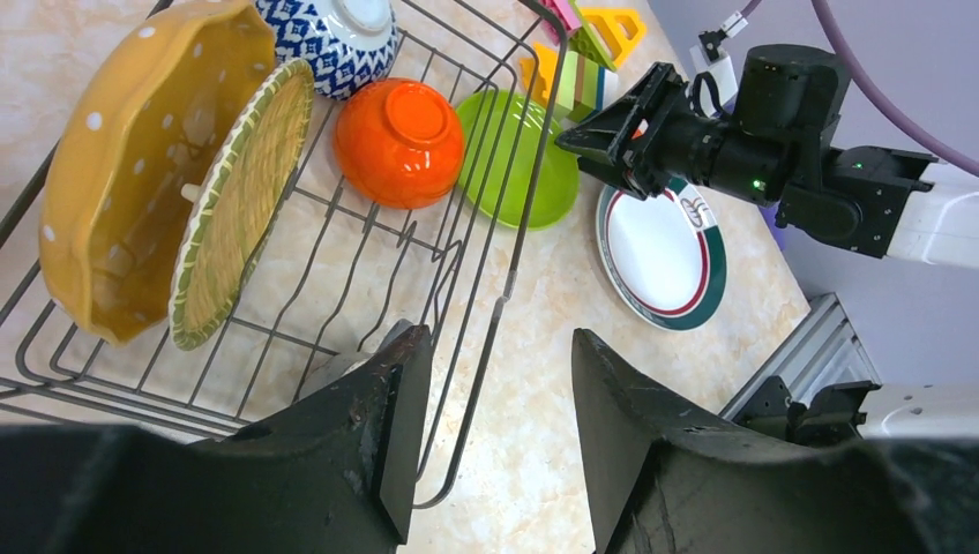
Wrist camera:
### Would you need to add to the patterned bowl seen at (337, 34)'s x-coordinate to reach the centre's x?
yes

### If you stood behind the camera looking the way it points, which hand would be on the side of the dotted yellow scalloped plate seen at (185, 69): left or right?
left

